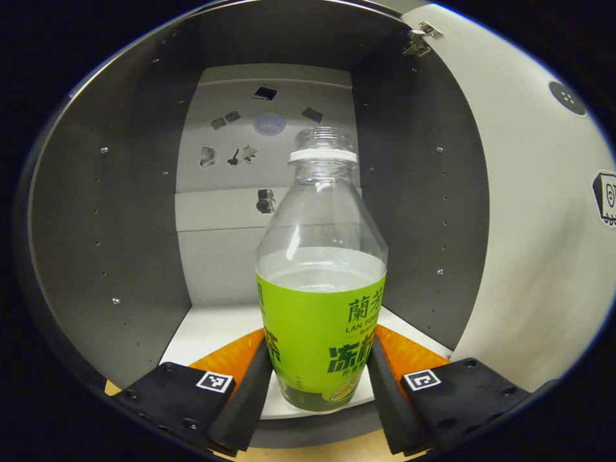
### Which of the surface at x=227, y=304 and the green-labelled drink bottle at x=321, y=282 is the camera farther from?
The surface at x=227, y=304 is the more distant one.

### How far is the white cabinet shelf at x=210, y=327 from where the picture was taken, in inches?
It's roughly 10.1 in from the lens.

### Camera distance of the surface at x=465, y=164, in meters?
That's 0.156 m.

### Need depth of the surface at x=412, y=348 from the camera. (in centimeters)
8.8 cm.

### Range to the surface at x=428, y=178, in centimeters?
About 21.7 cm from the camera.

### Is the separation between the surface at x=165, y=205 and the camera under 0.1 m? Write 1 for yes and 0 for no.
0

